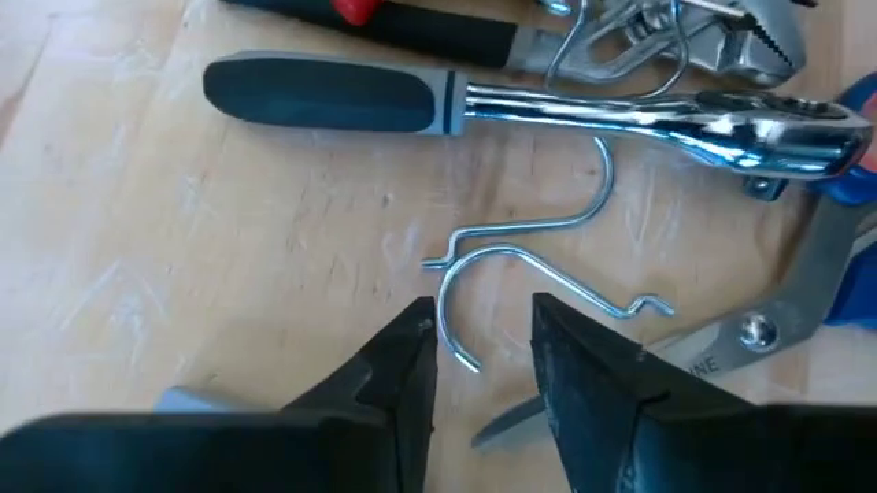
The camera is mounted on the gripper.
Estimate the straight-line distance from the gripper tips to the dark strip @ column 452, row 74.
Roughly 74 mm
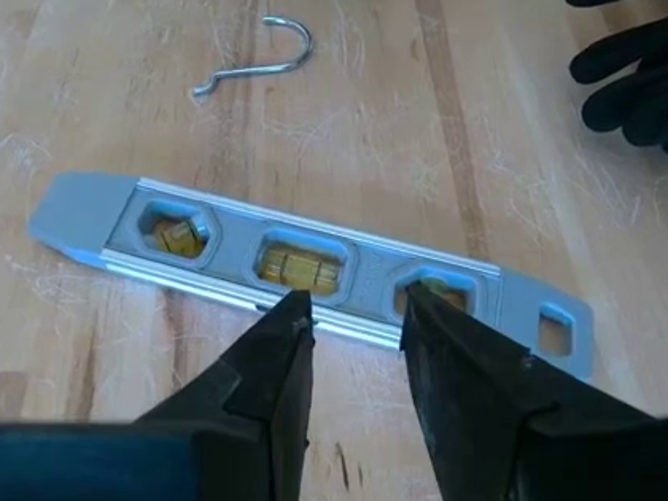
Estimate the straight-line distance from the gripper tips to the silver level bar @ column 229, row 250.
Roughly 105 mm
